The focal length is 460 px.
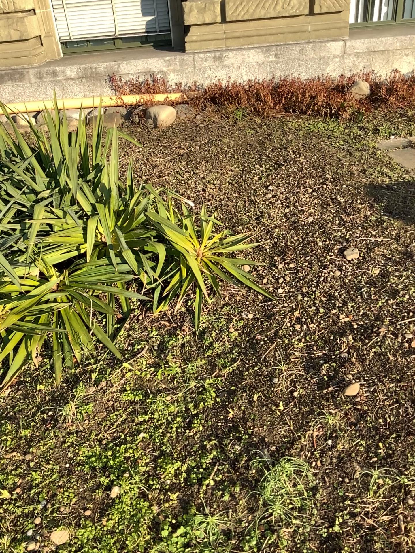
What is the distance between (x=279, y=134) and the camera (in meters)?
4.40

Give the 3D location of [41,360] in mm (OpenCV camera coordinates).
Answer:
(-693, 378, 1915)

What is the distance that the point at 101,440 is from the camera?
1.59 metres

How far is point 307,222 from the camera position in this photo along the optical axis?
2.78m

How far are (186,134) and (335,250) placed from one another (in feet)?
8.48

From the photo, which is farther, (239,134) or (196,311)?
(239,134)

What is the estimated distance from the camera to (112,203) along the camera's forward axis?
2221 mm

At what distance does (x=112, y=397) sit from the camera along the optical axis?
1.74m

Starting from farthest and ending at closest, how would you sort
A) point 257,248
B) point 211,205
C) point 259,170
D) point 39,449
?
point 259,170
point 211,205
point 257,248
point 39,449

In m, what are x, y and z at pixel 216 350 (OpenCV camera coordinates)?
(0.04, 0.33, 1.91)

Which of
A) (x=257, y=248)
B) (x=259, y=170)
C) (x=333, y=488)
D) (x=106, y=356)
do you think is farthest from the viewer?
(x=259, y=170)

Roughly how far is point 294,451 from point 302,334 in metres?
0.56

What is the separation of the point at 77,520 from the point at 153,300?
3.25ft

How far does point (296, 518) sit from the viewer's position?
1.33 metres

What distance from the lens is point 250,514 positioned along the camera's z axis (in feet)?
4.42

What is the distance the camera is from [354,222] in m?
2.74

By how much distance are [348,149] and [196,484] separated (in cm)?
328

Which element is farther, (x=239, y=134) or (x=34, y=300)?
(x=239, y=134)

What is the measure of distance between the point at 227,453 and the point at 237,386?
0.29m

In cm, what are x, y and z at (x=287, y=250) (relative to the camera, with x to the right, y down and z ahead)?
(44, -11, 250)

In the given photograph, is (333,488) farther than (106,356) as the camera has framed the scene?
No

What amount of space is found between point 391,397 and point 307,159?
2523 mm

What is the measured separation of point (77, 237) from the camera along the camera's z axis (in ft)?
7.11
